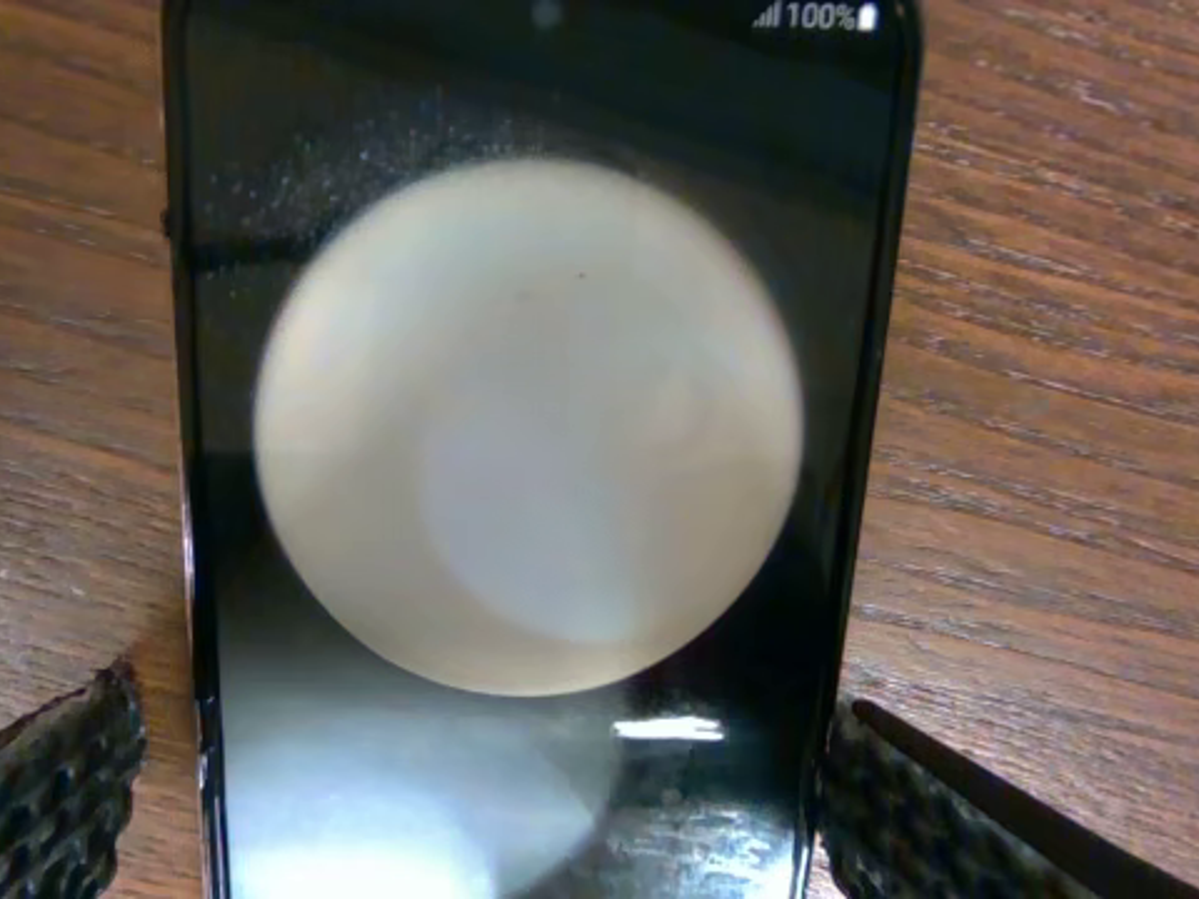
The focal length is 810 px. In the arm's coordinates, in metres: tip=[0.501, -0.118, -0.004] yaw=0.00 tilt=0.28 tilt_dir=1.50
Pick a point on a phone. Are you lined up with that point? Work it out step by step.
Phone: at (530, 221)
Where the gripper would land: (481, 736)
Error right in the picture ≈ 0.004 m
Error up in the picture ≈ 0.059 m
Picture right, in the arm's axes = (cos(yaw), sin(yaw)) = (cos(0.00), sin(0.00)) = (1.000, 0.000)
Picture up, in the arm's axes = (-sin(yaw), cos(yaw)) = (0.000, 1.000)
Move = error right × picture right + error up × picture up = 0.004 × (1.000, 0.000) + 0.059 × (0.000, 1.000) = (0.004, 0.059) m
Target = tip + move = (0.501, -0.118) + (0.004, 0.059) = (0.505, -0.059) m
Length of the move = √(0.004² + 0.059²) = 0.059 m
Lined up (within 0.02 m)? 0.059 ≥ 0.02, so no
